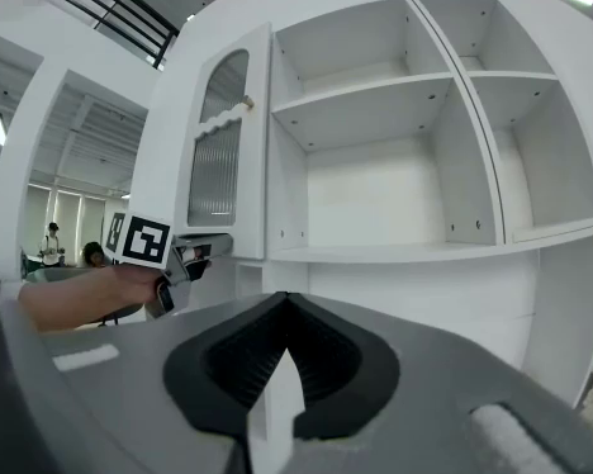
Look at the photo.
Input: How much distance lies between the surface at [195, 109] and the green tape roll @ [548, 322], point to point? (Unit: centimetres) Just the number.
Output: green tape roll not found
Input: From the camera's point of view, is the surface at [241, 140] or the surface at [191, 327] farther away?
Output: surface at [241, 140]
